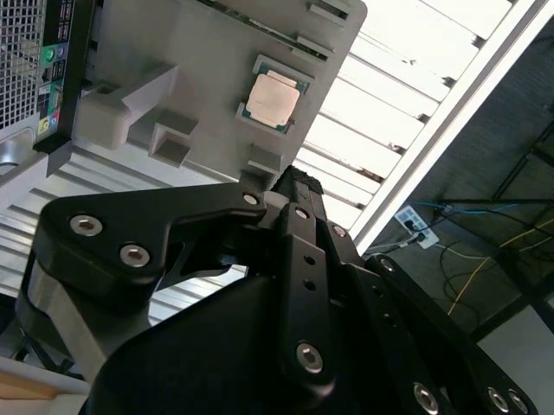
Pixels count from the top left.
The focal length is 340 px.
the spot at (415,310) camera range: 0.105 metres.
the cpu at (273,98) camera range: 0.323 metres.
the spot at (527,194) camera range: 1.256 metres.
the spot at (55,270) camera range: 0.070 metres.
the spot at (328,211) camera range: 0.413 metres.
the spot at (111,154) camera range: 0.385 metres.
